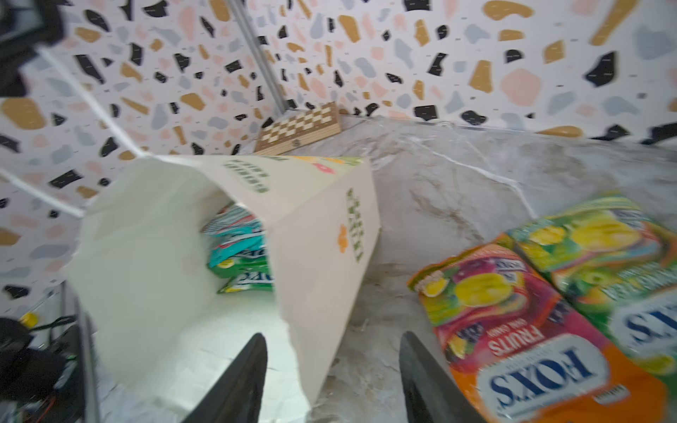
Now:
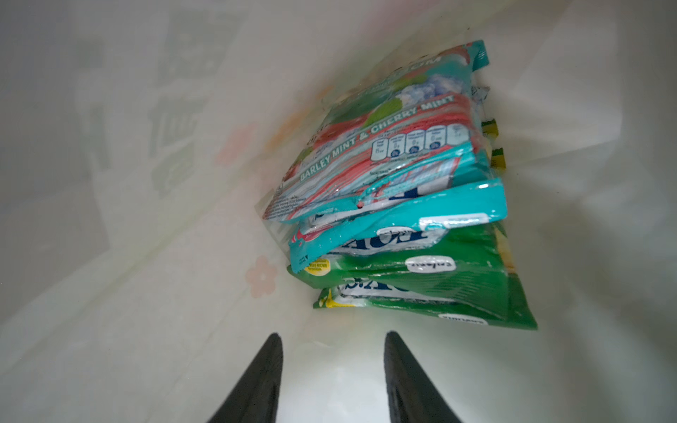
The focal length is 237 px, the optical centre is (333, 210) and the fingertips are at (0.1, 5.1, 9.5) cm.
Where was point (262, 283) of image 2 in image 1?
[189, 268]
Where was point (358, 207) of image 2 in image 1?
[252, 232]
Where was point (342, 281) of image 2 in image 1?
[239, 272]
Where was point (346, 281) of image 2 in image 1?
[240, 273]
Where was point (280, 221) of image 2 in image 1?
[210, 234]
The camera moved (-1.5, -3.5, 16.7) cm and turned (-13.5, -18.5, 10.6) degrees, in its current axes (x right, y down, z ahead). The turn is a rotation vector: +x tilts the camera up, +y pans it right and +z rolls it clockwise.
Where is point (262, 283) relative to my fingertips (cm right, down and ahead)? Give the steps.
Same point in image 1: (189, 268)
Lens distortion: small
Without the rotation = (189, 268) rotated by (13.5, 18.5, -10.6) degrees = (288, 223)
Disparity in y = 223 - 283 = -60 px
Pixels from centre = 223 - 210 = 13 px
Depth = (focal length · move down - pixels from centre · move ahead) / disparity = (237 · (-3.5) - 13 · 16.7) / (-60) = (-829.5 - 217.1) / (-60) = -1046.6 / (-60) = 17.4 cm
Right of the camera ≈ -5.2 cm
Down from the camera ≈ 5.0 cm
Offset = (right, down, depth) - fingertips = (-5.2, 5.0, 17.4) - (0.1, 5.1, 9.5) = (-5.3, -0.1, 7.9) cm
Between the fingers? no
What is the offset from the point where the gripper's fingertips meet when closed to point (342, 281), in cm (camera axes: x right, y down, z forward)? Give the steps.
Same point in image 1: (239, 272)
Lens distortion: small
Without the rotation = (239, 272) rotated by (13.5, 18.5, -10.6) degrees = (328, 220)
Disparity in y = 220 - 281 = -61 px
Pixels from centre = 220 - 210 = 10 px
Depth = (focal length · move down - pixels from centre · move ahead) / disparity = (237 · (-3.5) - 10 · 16.7) / (-61) = (-829.5 - 167) / (-61) = -996.5 / (-61) = 16.3 cm
Right of the camera ≈ 0.7 cm
Down from the camera ≈ 4.6 cm
Offset = (right, down, depth) - fingertips = (0.7, 4.6, 16.3) - (0.1, 5.1, 9.5) = (0.6, -0.5, 6.8) cm
Between the fingers? no
